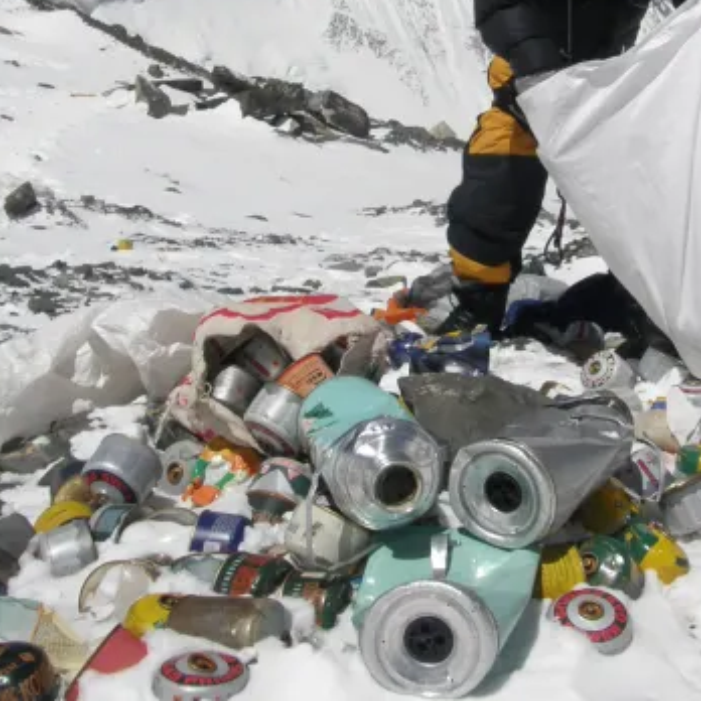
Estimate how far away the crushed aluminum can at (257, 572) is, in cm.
280.5
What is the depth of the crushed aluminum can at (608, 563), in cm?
288.5
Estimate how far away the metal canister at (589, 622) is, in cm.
267.4
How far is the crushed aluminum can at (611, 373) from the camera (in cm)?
434.4
